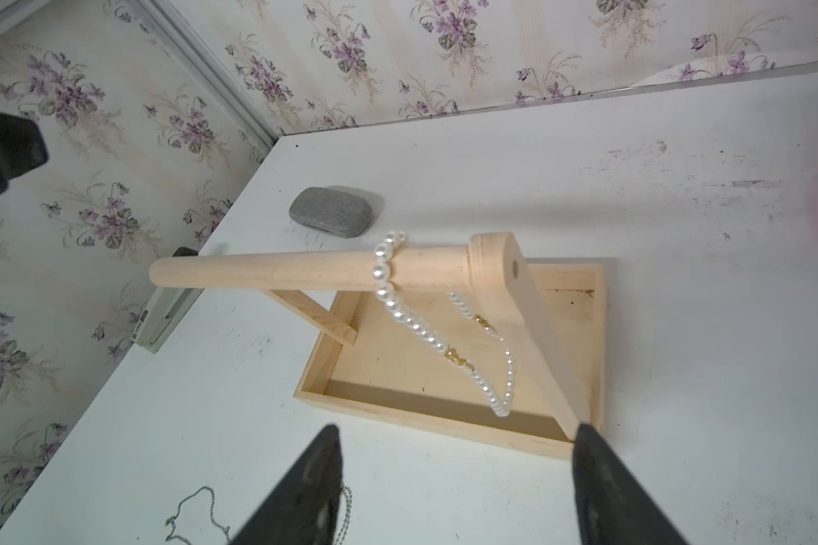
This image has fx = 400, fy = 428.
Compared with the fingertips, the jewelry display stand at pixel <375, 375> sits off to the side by 8.1 cm to the left.
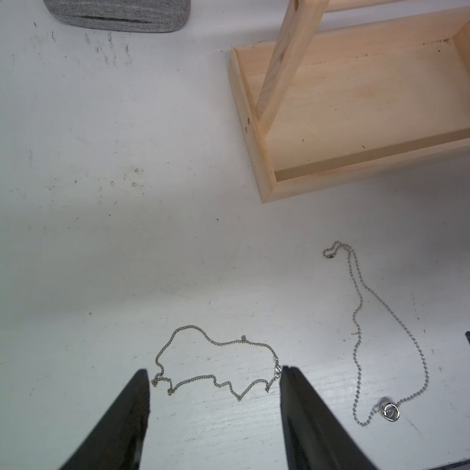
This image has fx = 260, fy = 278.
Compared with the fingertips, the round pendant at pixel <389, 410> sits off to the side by 15.9 cm to the right.
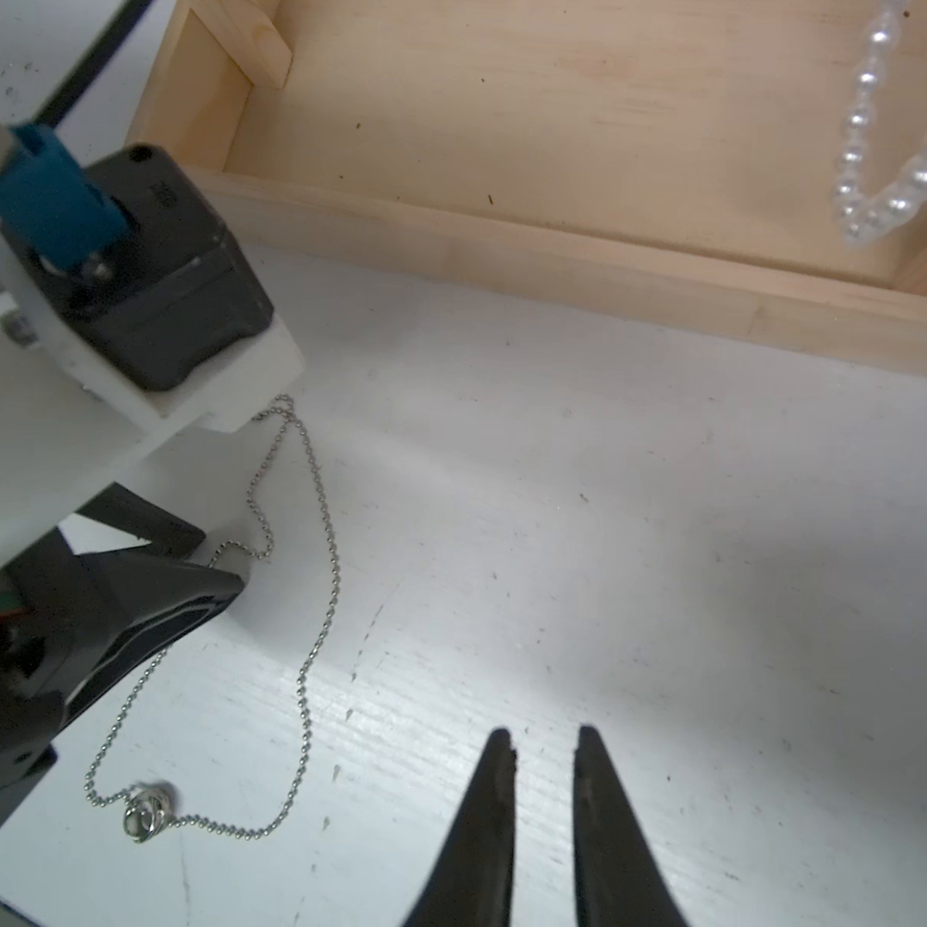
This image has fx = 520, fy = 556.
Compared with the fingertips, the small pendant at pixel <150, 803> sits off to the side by 14.3 cm to the left.
